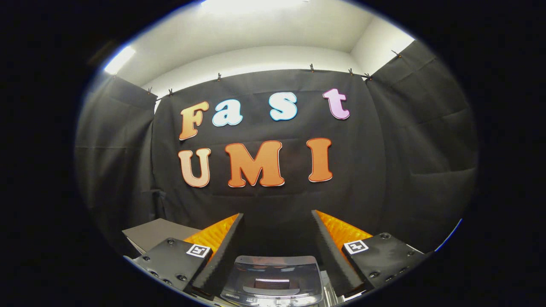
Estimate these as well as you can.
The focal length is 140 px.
Report the depth value at the spot at pixel (x=254, y=224). (in centimetres)

About 85.2 cm from the camera.

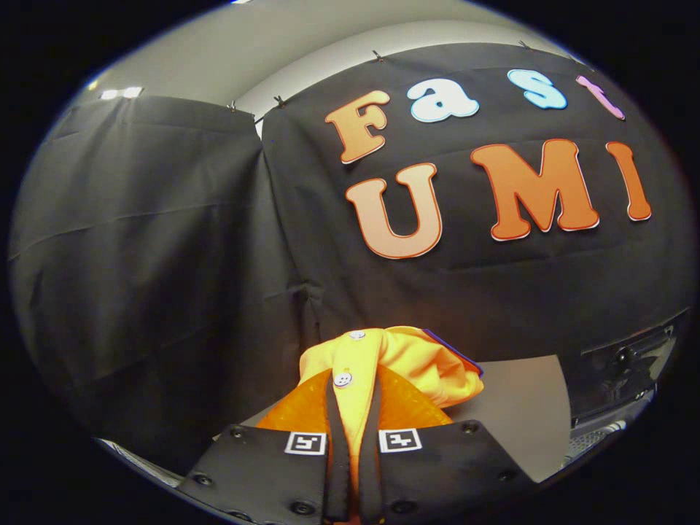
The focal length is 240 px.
Report the depth value at the spot at pixel (x=477, y=324). (in centimetres)

About 67.2 cm from the camera.

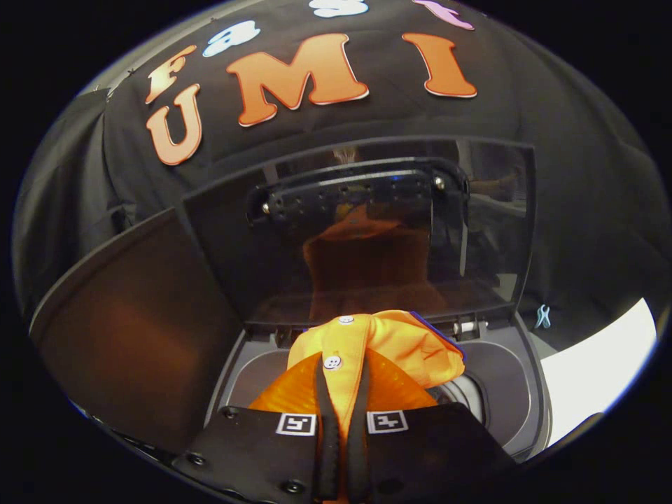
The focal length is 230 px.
Report the depth value at the spot at pixel (x=264, y=124). (in centimetres)

About 54.1 cm from the camera.

